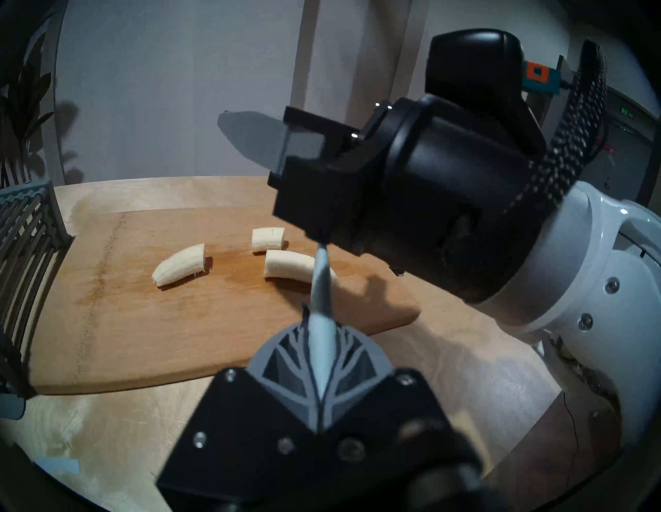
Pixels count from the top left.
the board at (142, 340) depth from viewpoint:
182 mm
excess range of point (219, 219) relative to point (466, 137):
250 mm
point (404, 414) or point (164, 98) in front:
point (404, 414)
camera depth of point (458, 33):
87 mm
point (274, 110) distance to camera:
1314 mm
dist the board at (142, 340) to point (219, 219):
201 mm
